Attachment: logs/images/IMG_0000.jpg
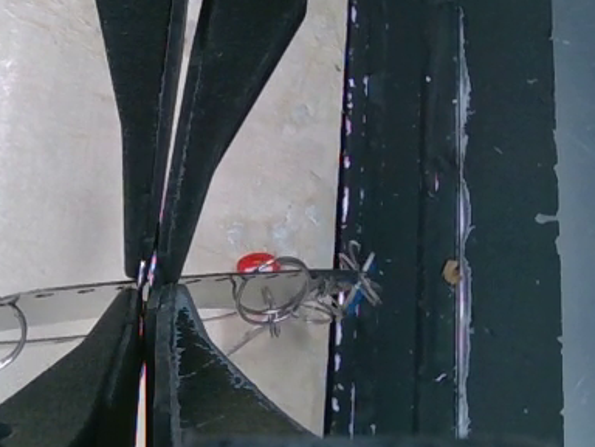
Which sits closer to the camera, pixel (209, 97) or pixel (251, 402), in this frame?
pixel (251, 402)
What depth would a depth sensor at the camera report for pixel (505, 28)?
15.4 inches
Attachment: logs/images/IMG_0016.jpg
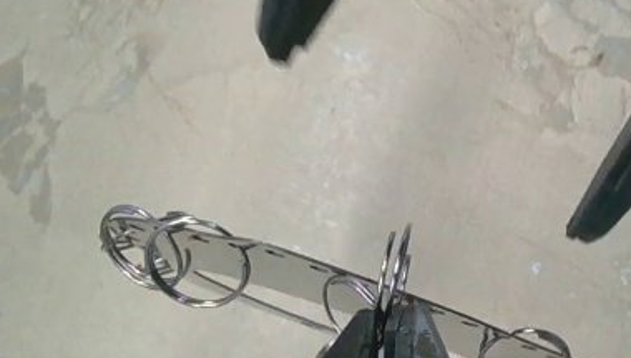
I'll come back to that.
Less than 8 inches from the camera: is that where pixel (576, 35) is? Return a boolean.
false
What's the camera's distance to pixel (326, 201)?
14.9 inches
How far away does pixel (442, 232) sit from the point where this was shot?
13.9 inches
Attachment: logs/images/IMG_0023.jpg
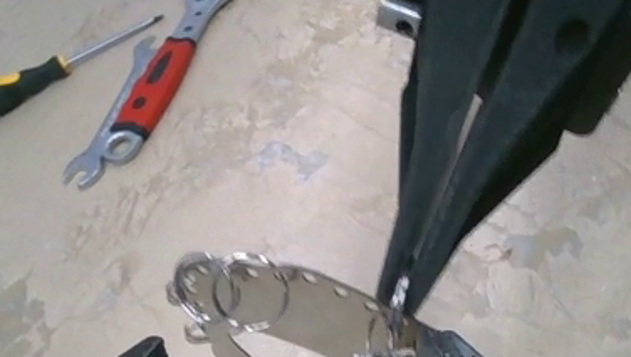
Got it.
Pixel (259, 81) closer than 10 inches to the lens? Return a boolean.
false
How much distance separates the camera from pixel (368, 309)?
7.8 inches
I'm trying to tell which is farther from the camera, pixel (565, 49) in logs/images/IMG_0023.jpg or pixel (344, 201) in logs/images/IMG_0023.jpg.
pixel (344, 201) in logs/images/IMG_0023.jpg
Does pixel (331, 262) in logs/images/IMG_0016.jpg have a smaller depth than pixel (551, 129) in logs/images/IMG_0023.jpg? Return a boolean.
false
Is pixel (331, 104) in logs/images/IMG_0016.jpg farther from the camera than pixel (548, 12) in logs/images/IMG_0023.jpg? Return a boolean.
true
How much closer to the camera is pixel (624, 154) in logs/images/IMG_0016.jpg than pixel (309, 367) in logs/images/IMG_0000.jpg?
9.8 inches
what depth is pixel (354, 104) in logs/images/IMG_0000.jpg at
14.9 inches
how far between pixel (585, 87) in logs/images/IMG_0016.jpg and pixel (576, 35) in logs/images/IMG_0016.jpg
1.2 inches
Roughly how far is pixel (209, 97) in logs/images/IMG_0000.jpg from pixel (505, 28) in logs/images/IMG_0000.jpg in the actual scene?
12.4 inches
